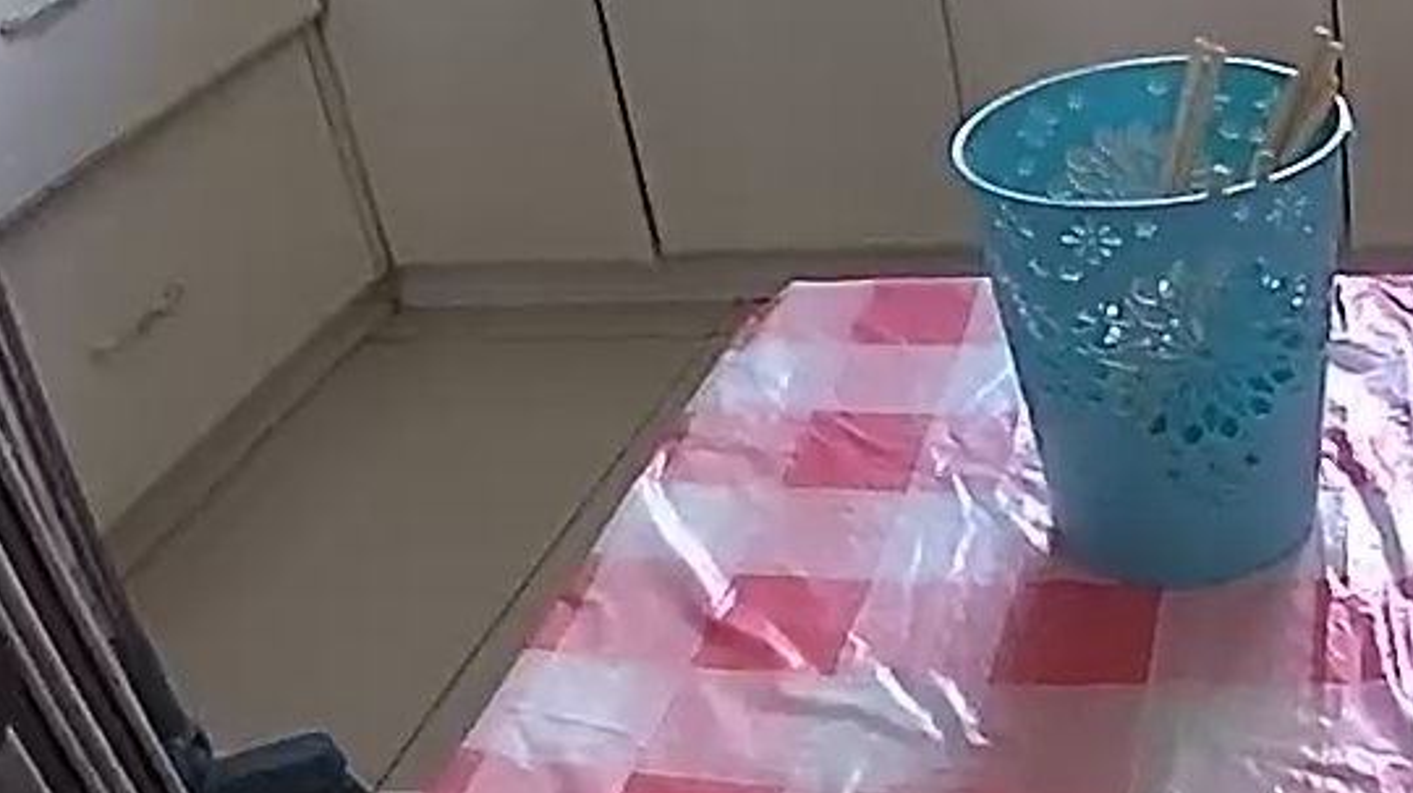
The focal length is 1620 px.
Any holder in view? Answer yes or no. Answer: yes
